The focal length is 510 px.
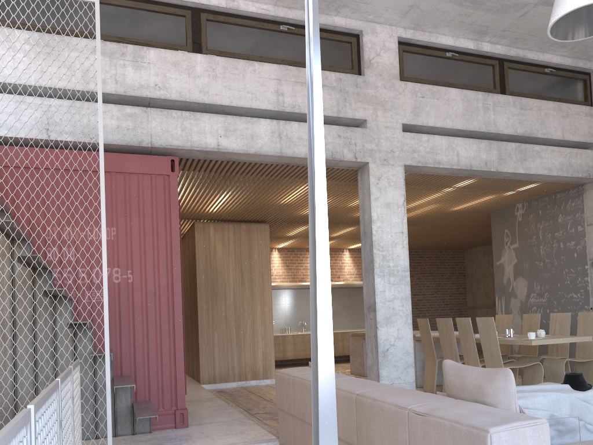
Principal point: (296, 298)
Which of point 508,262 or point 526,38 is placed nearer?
point 526,38

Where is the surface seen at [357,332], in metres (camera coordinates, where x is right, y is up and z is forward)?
(1.29, -0.72, 10.75)

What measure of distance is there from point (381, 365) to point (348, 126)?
10.5 feet

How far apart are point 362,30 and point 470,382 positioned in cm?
558

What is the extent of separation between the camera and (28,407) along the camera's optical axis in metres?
1.83

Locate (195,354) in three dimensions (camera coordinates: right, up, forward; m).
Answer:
(-2.03, -1.11, 10.22)

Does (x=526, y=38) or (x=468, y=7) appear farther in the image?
(x=526, y=38)

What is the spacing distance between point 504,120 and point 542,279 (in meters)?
3.19

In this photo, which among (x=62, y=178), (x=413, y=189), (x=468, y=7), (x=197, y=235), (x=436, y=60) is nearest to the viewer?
(x=62, y=178)

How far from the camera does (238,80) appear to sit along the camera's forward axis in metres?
6.04

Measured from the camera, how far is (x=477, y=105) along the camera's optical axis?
7.21 meters

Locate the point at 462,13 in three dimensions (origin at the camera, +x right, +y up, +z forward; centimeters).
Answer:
(216, 370, 658)

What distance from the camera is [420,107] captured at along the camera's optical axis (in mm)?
6885

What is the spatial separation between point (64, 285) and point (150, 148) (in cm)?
178

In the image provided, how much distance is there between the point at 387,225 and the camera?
663cm

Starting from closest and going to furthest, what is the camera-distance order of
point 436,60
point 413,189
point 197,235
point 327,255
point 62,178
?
point 327,255
point 62,178
point 436,60
point 413,189
point 197,235

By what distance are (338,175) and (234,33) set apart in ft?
7.38

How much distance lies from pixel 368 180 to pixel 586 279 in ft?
14.2

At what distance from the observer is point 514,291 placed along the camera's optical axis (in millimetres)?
9791

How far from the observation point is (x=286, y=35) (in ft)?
21.0

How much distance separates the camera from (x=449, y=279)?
16.3 metres

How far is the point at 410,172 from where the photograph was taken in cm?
717

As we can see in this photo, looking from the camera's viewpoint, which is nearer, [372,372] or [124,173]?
[124,173]
